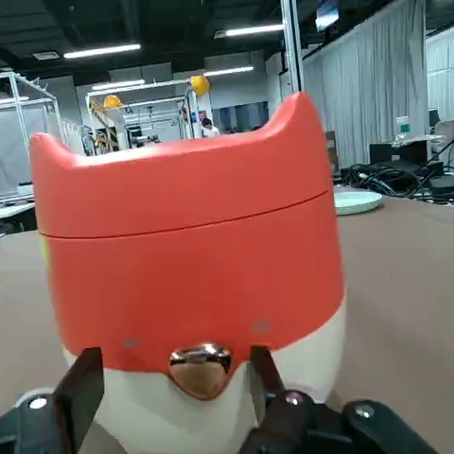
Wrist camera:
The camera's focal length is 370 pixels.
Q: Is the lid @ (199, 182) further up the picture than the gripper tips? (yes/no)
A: Yes
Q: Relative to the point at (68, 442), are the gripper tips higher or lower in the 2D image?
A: Higher
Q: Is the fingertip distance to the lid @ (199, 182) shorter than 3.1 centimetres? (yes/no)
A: No
